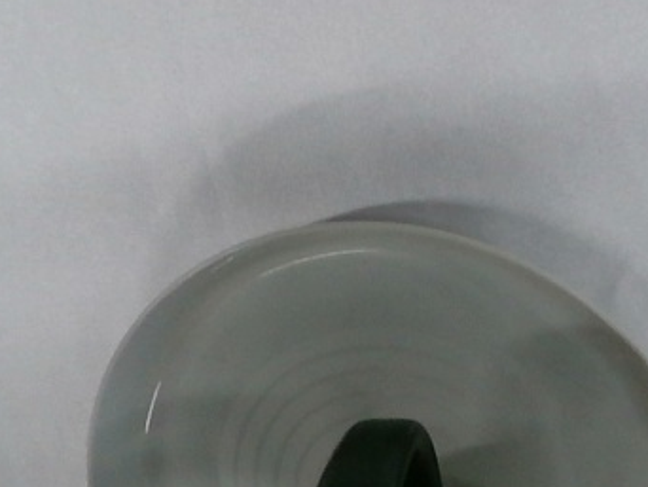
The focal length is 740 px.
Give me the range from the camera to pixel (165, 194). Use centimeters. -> approximately 22.3 cm
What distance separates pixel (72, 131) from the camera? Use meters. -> approximately 0.227 m
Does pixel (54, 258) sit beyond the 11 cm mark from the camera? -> yes
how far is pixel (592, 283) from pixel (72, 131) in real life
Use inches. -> approximately 6.2 in
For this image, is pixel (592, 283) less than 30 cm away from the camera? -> yes
